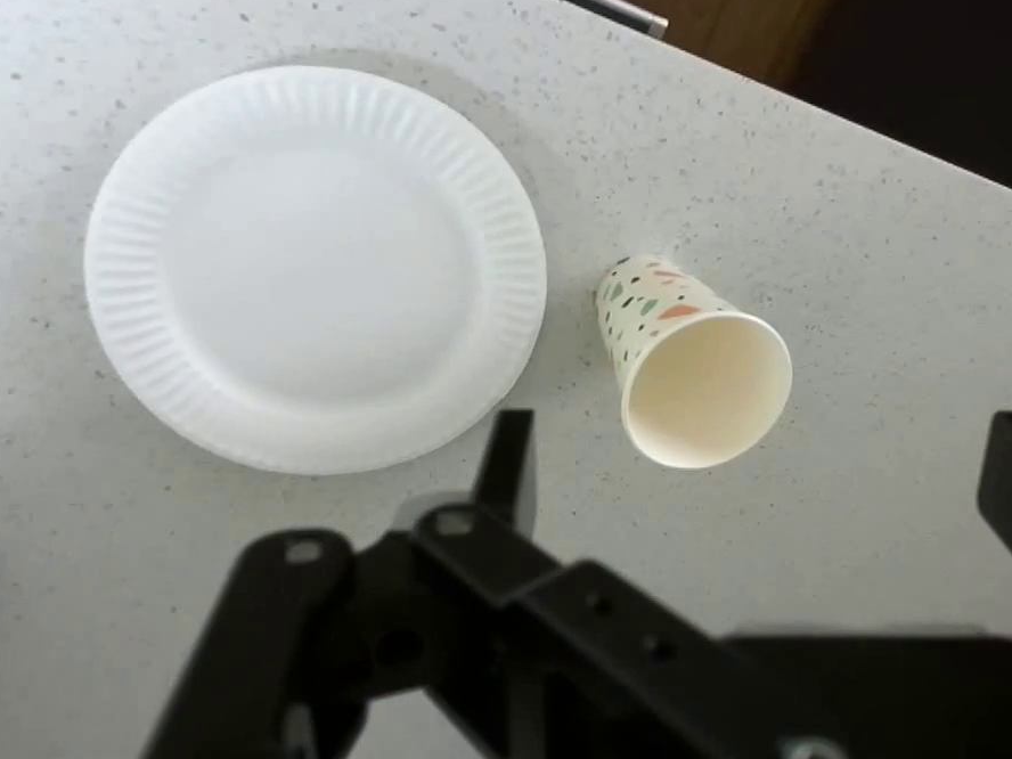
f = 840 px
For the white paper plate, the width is 8.5 inches.
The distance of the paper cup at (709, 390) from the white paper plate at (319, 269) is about 8.1 inches.
